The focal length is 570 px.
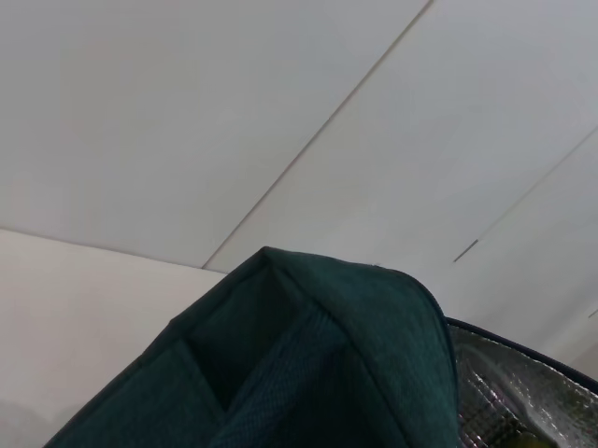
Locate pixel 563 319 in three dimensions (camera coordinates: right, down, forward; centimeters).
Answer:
(59.1, 20.4, 125.6)

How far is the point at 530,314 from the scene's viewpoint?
1108 mm

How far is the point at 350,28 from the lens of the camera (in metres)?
0.41

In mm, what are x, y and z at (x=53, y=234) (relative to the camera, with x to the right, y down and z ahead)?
(-175, 6, 419)

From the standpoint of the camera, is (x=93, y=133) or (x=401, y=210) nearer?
(x=93, y=133)

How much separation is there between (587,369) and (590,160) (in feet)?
3.73

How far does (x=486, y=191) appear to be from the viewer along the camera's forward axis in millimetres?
675

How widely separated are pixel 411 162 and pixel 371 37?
0.17m

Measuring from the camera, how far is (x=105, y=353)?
37.2 centimetres

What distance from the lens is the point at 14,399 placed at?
30.3 cm

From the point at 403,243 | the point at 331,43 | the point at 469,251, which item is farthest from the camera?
the point at 469,251

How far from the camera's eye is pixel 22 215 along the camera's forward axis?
395 mm

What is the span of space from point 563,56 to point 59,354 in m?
0.51

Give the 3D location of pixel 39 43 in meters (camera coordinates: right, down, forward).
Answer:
(-0.140, -0.102, 0.318)

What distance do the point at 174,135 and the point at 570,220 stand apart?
0.68m

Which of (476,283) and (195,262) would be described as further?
(476,283)

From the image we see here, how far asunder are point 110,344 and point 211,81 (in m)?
0.19

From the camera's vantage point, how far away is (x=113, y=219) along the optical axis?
0.44 m

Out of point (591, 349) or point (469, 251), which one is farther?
point (591, 349)

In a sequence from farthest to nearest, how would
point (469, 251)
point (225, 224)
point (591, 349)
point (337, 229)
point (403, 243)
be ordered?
point (591, 349), point (469, 251), point (403, 243), point (337, 229), point (225, 224)

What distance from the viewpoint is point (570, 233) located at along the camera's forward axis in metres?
0.90

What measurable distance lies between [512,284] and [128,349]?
0.73 meters

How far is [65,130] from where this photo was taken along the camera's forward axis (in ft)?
1.19
